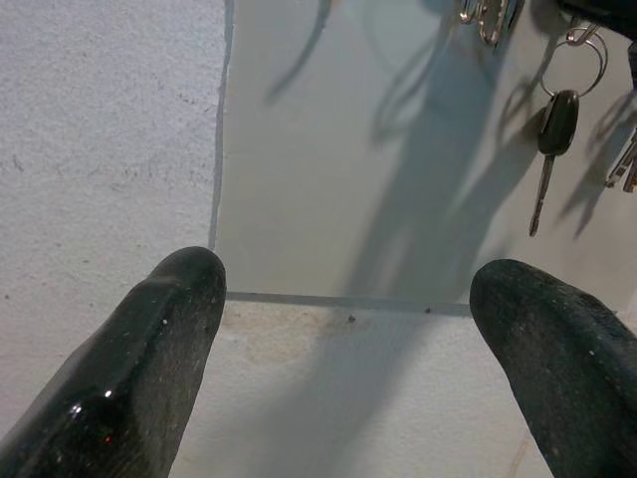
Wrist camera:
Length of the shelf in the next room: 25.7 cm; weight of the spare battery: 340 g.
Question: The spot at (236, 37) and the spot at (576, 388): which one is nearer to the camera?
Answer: spot at (576, 388)

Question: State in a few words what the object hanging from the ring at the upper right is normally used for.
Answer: Opening or starting a lock

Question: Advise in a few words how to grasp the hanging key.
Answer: Grip its wide head gently

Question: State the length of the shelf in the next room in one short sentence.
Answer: The shelf in the next room is 25.7 cm long.

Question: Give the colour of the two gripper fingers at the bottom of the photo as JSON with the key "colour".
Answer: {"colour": "black"}

